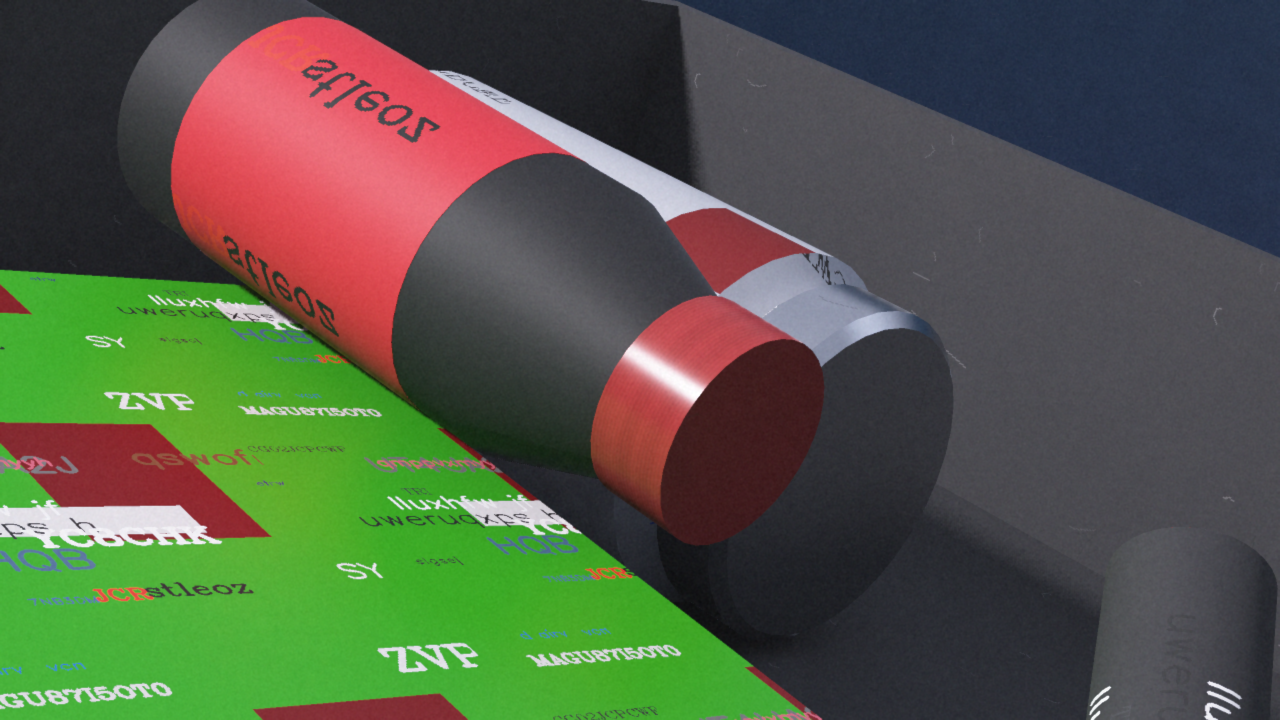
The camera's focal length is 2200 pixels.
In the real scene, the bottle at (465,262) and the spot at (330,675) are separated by 79 millimeters, point to point.
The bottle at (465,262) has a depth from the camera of 290 millimeters.
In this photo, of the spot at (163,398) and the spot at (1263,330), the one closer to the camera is the spot at (163,398).
